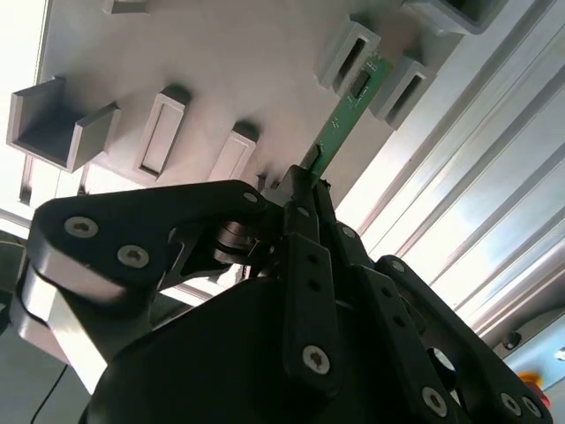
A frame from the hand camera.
real length of the long thin green ram stick at <375, 70> (cm) ... 5.7
lens-to-grey holder at <65, 139> distance (cm) ... 21.2
